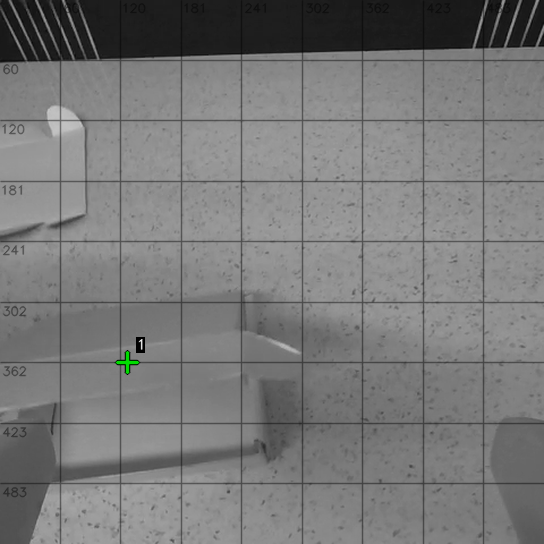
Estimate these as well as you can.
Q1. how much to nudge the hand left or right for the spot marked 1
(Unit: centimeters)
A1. left 6.1 centimetres

